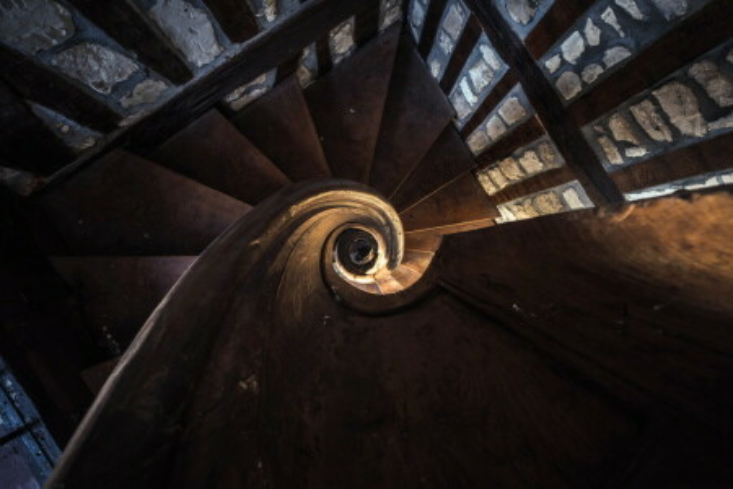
dist the wooden step at x=136, y=211 to the point at x=714, y=251? A rough figure will do. Answer in a sentence.
The straight-line distance between the wooden step at x=136, y=211 and the point at x=714, y=251 is 1.7 m.
dist the point at x=388, y=258 to the point at x=31, y=398? A rough figure will do. Answer in a sentence.
The straight-line distance between the point at x=388, y=258 and the point at x=31, y=398 is 1.5 m.
Depth check: is the point at x=388, y=258 in front of the wooden step at x=136, y=211 from the camera's point of view? Yes or no?
No
